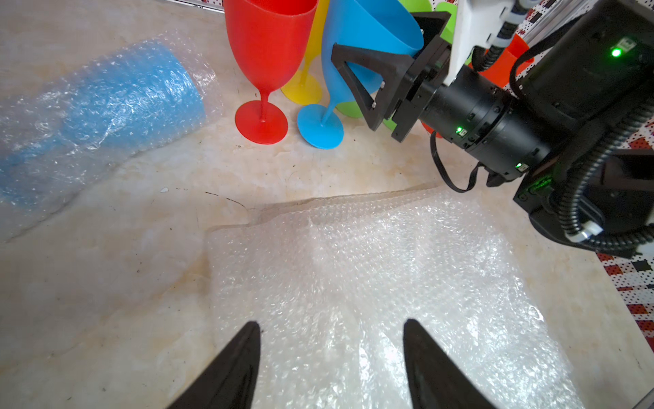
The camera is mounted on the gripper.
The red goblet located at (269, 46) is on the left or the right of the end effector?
Left

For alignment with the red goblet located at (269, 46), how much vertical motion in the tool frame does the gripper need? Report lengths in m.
Up 0.112 metres

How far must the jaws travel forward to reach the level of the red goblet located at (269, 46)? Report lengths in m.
~0.181 metres

